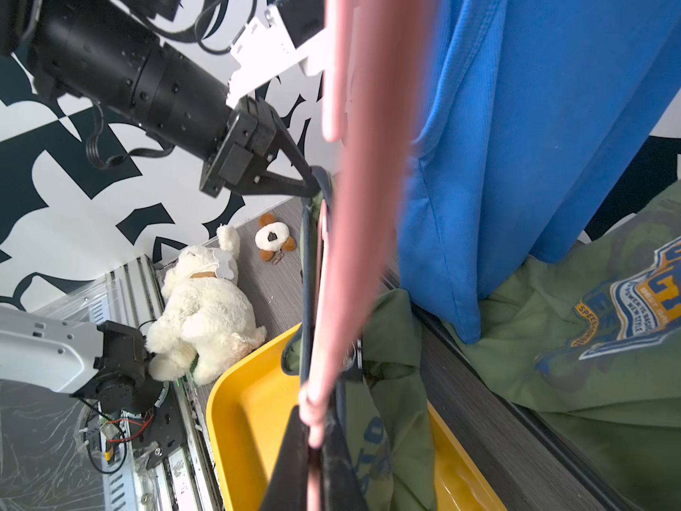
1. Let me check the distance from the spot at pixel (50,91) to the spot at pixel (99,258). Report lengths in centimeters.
Around 53.1 centimeters.
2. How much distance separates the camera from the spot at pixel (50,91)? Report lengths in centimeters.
Around 17.5 centimeters.
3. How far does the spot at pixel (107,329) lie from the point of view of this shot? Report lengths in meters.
0.349 meters or so.
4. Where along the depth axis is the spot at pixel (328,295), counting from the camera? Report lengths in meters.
Somewhere near 0.062 meters.
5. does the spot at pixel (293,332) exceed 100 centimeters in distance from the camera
No.
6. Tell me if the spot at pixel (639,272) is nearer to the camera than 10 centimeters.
No.
